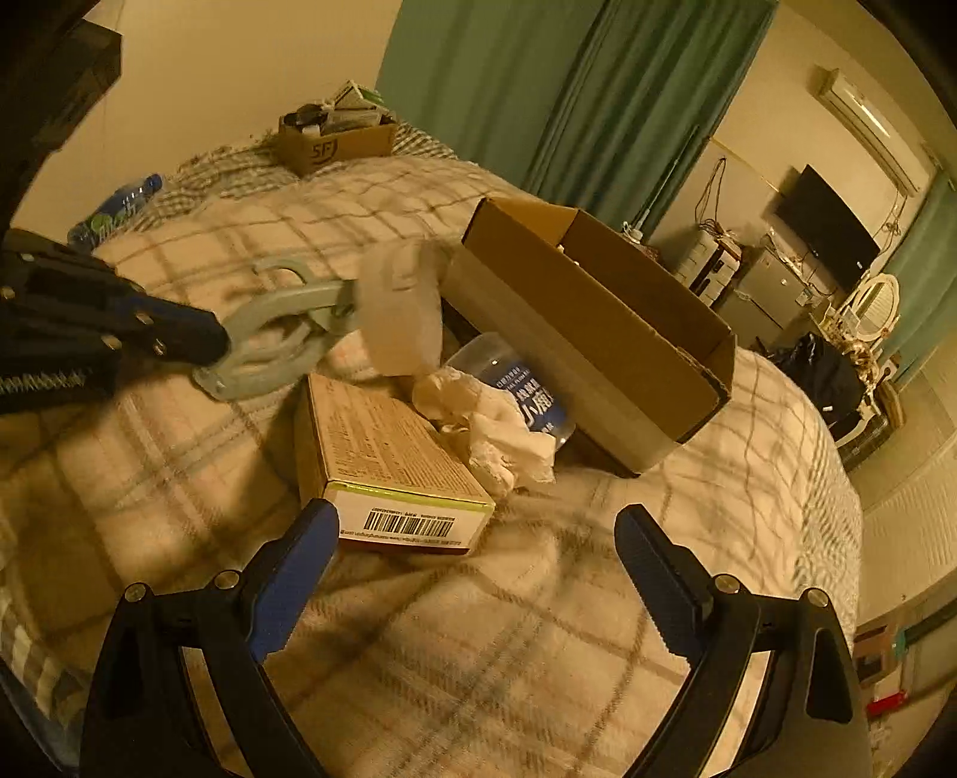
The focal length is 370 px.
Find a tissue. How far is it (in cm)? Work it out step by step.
Position in the image: (479, 419)
Edges: (439, 369), (536, 483)
Apparent size = sqrt((536 - 439)**2 + (483 - 369)**2) = 150 px
Actual size ~ 8.1 cm
Depth = focal length * actual size / apparent size = 370 * 8.1 / 150 = 20.0 cm
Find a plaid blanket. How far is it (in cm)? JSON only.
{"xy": [520, 658], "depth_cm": 11.4}
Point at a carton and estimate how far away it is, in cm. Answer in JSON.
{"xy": [639, 360], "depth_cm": 21.3}
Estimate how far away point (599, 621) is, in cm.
13.0
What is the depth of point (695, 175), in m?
1.621
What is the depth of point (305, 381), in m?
0.173
